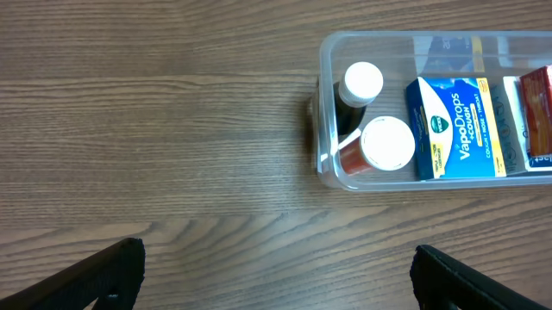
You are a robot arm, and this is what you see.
gripper tip distance to the bottles at <373, 124> - 113 millimeters
shift to point the fingers at the container at <328, 102> - 40 millimeters to the right, then 14 millimeters up
the blue box at <455, 127> offset from gripper (L/R) - 187 millimeters to the right
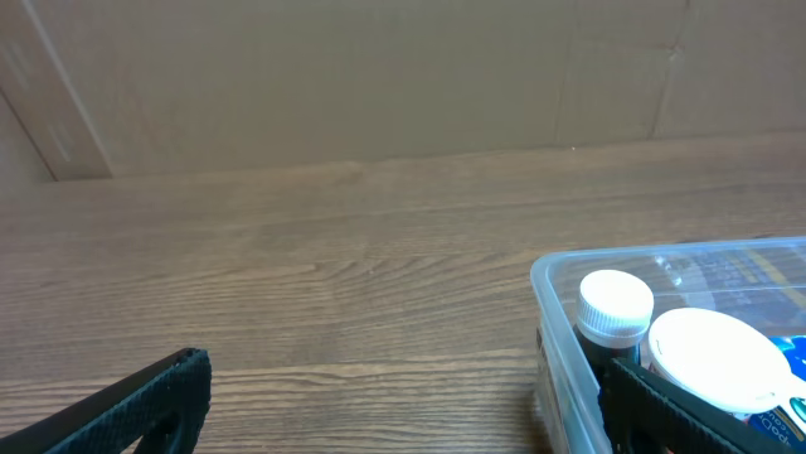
gripper tip distance to the bottle caps - 117 millimeters
